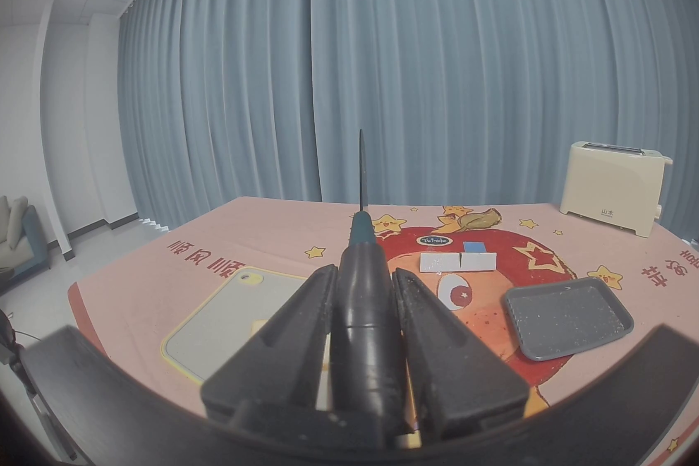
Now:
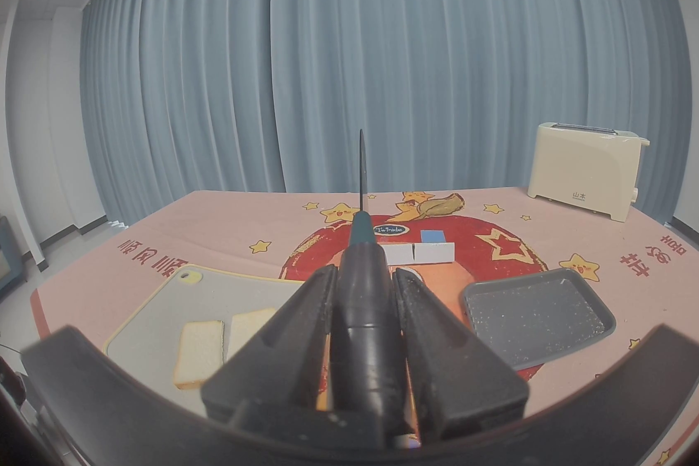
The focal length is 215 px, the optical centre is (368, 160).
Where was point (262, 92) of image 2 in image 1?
[302, 105]
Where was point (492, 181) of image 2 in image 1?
[524, 195]
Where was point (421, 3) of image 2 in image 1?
[455, 22]
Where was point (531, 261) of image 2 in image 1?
[563, 271]
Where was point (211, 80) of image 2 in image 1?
[252, 92]
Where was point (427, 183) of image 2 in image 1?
[460, 197]
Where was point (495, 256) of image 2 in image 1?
[531, 266]
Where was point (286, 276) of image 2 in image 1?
hidden
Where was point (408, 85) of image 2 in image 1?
[443, 102]
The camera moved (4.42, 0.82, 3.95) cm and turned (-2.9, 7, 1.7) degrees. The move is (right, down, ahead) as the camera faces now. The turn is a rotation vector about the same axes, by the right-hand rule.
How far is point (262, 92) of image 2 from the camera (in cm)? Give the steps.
In image 1: (302, 105)
Lens distortion: too large to triangulate
Estimated depth ≈ 95.9 cm
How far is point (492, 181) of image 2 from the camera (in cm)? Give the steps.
In image 1: (524, 195)
Lens distortion: too large to triangulate
Estimated depth ≈ 97.2 cm
